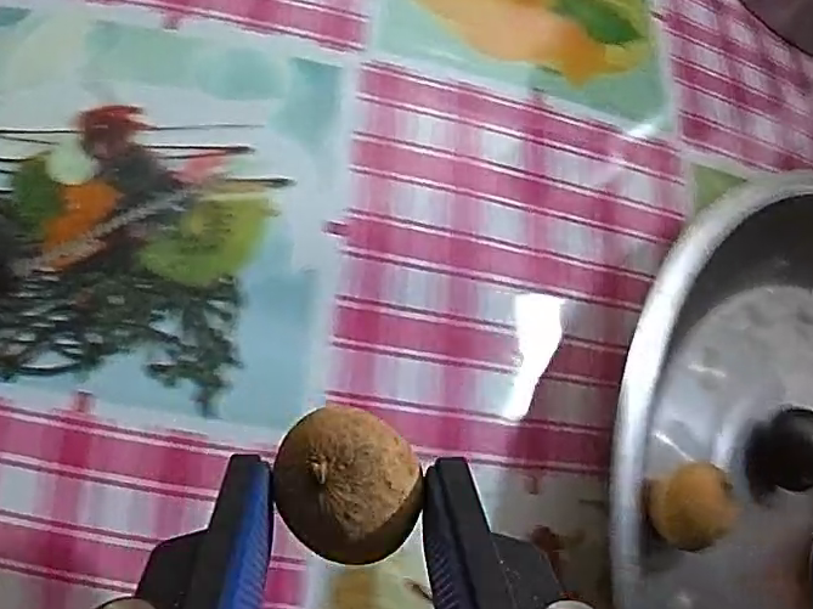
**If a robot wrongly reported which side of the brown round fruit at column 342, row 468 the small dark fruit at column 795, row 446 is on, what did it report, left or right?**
left

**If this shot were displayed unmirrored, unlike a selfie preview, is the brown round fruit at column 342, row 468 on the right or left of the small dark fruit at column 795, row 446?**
left

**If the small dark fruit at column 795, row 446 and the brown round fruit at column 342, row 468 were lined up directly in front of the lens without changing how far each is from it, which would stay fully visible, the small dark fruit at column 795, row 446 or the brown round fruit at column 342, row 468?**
the brown round fruit

